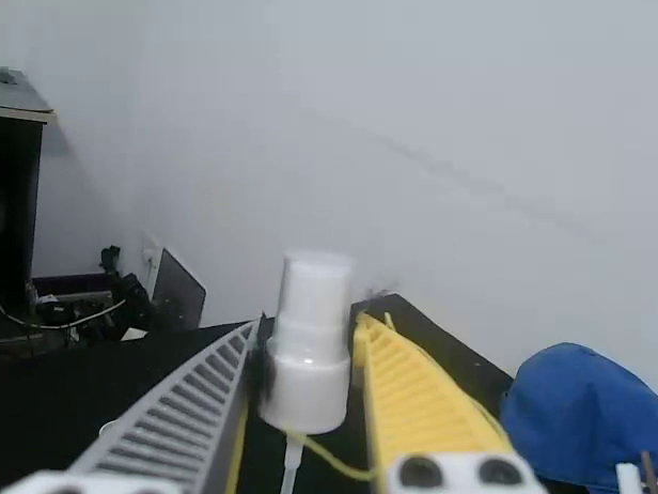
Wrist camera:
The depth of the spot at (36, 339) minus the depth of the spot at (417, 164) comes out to 0.9 metres.
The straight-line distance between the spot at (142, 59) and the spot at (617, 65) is 1.4 metres.
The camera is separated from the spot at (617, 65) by 0.6 metres.
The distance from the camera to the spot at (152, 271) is 1.7 metres.
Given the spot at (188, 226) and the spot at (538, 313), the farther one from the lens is the spot at (188, 226).
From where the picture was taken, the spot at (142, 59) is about 1.5 metres away.
